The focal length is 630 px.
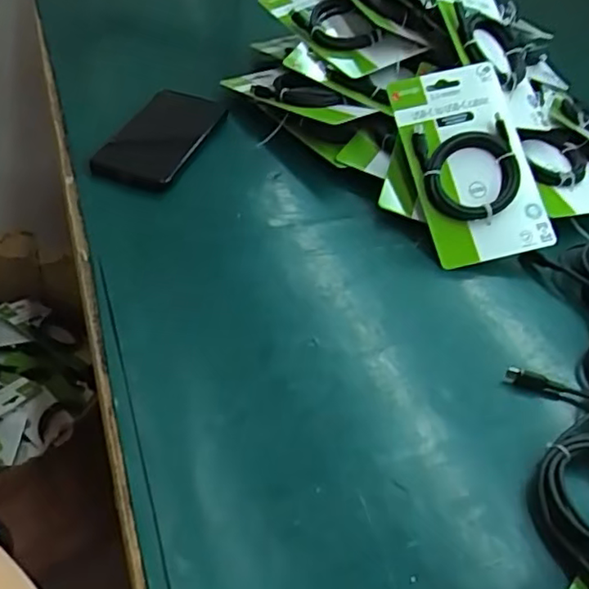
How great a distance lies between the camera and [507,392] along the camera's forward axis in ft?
1.448

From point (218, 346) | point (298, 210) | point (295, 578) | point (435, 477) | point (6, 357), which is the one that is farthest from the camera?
point (6, 357)

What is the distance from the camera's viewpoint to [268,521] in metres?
0.347

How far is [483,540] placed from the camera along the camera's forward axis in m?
0.353

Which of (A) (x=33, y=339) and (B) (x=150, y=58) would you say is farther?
(B) (x=150, y=58)

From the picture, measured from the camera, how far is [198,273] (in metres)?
0.483

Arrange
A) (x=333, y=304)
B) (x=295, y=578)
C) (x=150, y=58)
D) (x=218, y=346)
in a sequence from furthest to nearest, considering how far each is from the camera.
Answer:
(x=150, y=58)
(x=333, y=304)
(x=218, y=346)
(x=295, y=578)

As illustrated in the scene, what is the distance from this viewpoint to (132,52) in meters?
1.178

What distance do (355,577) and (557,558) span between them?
0.116 m

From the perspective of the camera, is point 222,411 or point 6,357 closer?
point 222,411

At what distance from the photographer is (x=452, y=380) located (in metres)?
0.435

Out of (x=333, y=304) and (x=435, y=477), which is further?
(x=333, y=304)

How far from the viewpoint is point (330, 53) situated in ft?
2.096

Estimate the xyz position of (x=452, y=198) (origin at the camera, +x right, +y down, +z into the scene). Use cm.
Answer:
(13.4, -8.1, 53.4)

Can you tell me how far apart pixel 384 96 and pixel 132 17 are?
682 mm

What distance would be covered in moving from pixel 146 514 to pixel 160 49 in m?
1.026

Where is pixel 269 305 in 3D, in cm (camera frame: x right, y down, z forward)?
(-1.8, 0.8, 46.5)

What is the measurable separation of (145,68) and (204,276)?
0.867 m

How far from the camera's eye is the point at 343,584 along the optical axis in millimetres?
327

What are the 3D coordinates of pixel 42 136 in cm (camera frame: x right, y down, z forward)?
(-49.1, -30.8, 123.0)

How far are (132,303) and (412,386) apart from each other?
0.670 ft

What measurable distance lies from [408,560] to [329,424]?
0.304ft

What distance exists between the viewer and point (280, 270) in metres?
0.496
